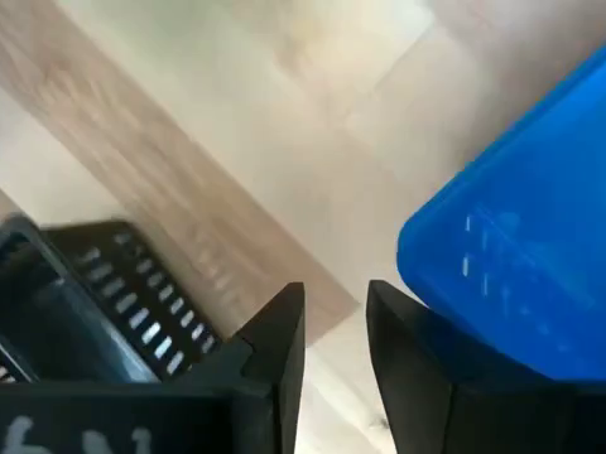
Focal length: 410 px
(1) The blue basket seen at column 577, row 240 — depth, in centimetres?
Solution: 13.1 cm
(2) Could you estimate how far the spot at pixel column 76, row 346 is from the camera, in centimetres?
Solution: 21.2 cm
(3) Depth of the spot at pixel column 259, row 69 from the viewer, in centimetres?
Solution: 14.5 cm
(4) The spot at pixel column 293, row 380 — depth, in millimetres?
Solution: 77 mm
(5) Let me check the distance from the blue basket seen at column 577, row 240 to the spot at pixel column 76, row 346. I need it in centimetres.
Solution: 23.2 cm
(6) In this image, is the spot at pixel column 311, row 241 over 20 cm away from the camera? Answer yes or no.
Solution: no
